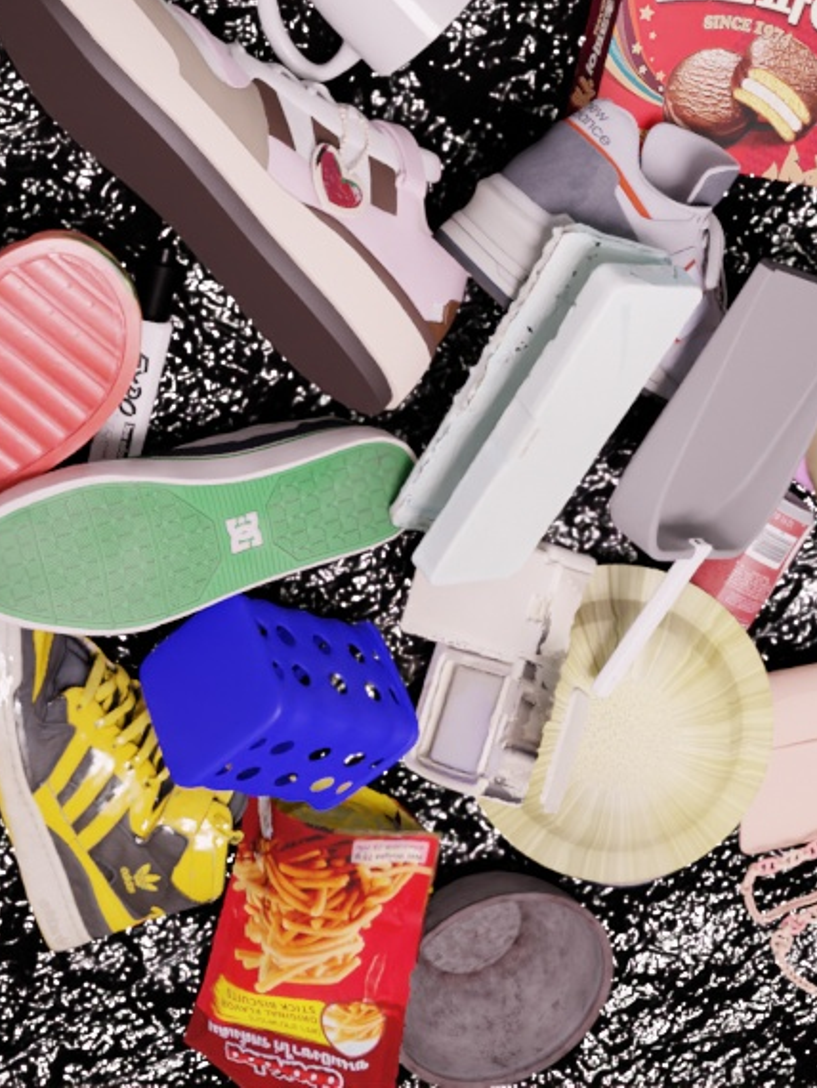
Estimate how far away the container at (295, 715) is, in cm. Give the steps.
Opposite edges: (146, 704), (414, 704)
Physical size ≈ 14.2 cm
Apparent size = 414 - 146 = 268 px
Focal length ≈ 1750 px
Distance from the camera = focal length * physical size / apparent size = 1750 * 14.2 / 268 = 92.7 cm
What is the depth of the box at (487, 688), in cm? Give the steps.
Opposite edges: (545, 543), (467, 795)
Physical size ≈ 13.9 cm
Apparent size = sqrt((545 - 467)^2 + (795 - 543)^2) = 264 px
Distance from the camera = focal length * physical size / apparent size = 1750 * 13.9 / 264 = 92.1 cm
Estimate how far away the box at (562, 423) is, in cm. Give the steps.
Opposite edges: (644, 246), (421, 581)
Physical size ≈ 19.7 cm
Apparent size = sqrt((644 - 421)^2 + (581 - 246)^2) = 402 px
Distance from the camera = focal length * physical size / apparent size = 1750 * 19.7 / 402 = 85.8 cm
